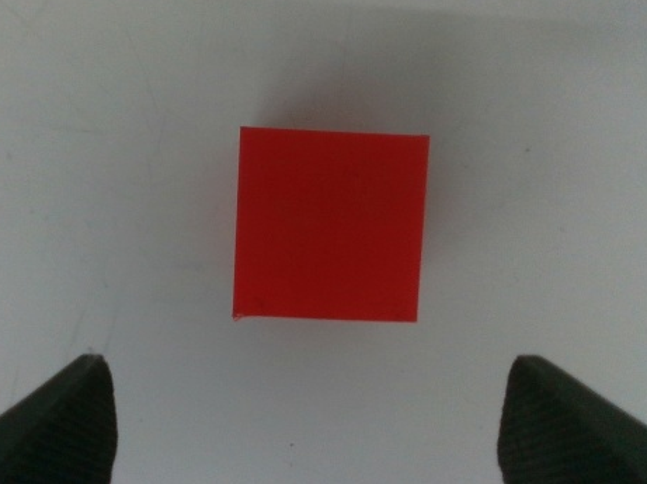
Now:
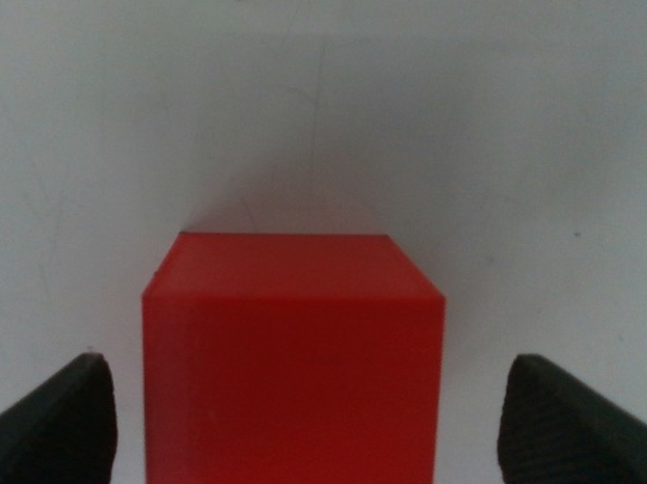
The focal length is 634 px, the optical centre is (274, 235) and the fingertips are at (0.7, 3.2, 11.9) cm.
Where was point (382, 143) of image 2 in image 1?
[389, 81]
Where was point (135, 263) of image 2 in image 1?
[215, 160]
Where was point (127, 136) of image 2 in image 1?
[214, 69]
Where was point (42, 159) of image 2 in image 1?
[155, 83]
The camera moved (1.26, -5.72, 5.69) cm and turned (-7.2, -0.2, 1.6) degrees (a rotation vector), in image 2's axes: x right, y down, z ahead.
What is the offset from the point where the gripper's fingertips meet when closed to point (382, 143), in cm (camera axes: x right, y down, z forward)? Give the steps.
Match in image 1: (389, 81)
Lens distortion: small
Without the rotation = (389, 81) rotated by (7.2, 0.2, -1.6) degrees = (390, -10)
Parallax in y = -10 - 143 = -153 px
Pixels from centre = -10 - 235 = -245 px
Depth = (focal length * move down - pixels from centre * move ahead) / parallax = (634 * (-5.72) - (-245) * 5.69) / (-153) = (-3626.48 - (-1394.05)) / (-153) = -2232.43 / (-153) = 14.6 cm
Right of the camera = (x - centre x) * depth / focal length = (382 - 274) * 14.6 / 634 = 2.5 cm
Down from the camera = (y - centre y) * depth / focal length = (143 - 235) * 14.6 / 634 = -2.1 cm
Offset = (right, down, depth) - fingertips = (2.5, -2.1, 14.6) - (0.7, 3.2, 11.9) = (1.8, -5.3, 2.7) cm
Between the fingers? no
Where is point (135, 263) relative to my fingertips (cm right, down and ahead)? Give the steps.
Match in image 1: (215, 160)
Lens distortion: small
Without the rotation = (215, 160) rotated by (7.2, 0.2, -1.6) degrees = (213, 79)
Parallax in y = 79 - 263 = -184 px
Pixels from centre = 79 - 235 = -156 px
Depth = (focal length * move down - pixels from centre * move ahead) / parallax = (634 * (-5.72) - (-156) * 5.69) / (-184) = (-3626.48 - (-887.64)) / (-184) = -2738.84 / (-184) = 14.9 cm
Right of the camera = (x - centre x) * depth / focal length = (135 - 274) * 14.9 / 634 = -3.3 cm
Down from the camera = (y - centre y) * depth / focal length = (263 - 235) * 14.9 / 634 = 0.7 cm
Offset = (right, down, depth) - fingertips = (-3.3, 0.7, 14.9) - (0.7, 3.2, 11.9) = (-4.0, -2.5, 3.0) cm
Between the fingers? no
